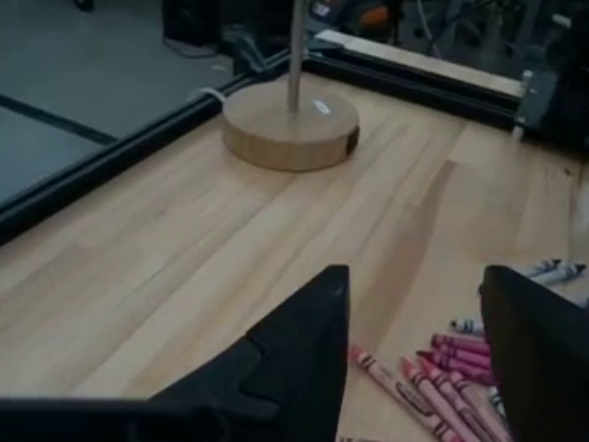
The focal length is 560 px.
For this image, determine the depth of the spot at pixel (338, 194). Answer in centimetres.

51.6 centimeters

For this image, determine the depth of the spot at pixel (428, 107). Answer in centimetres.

68.6 centimeters

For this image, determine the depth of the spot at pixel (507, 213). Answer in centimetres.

50.7 centimeters

